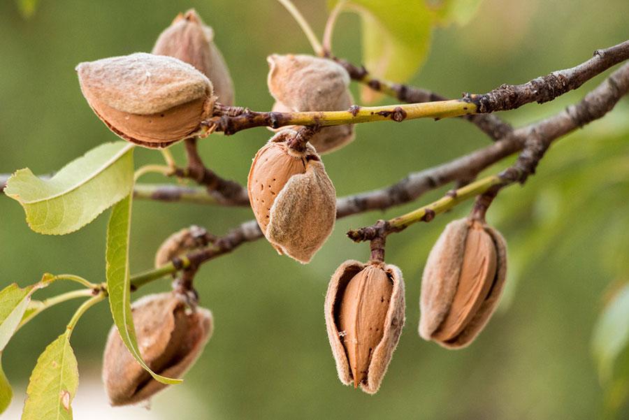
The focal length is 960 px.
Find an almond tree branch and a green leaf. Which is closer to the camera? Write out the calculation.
Almond tree branch: at (426, 110), depth: about 25.9 cm
Green leaf: at (123, 281), depth: about 32.2 cm
Depths: 25.9 < 32.2
Closer: almond tree branch
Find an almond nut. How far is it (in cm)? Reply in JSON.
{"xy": [147, 97], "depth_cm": 27.0}
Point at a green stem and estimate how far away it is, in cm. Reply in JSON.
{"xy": [340, 116], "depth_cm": 26.2}
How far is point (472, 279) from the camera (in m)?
0.319
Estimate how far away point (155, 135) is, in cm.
27.5
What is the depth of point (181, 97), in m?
0.270
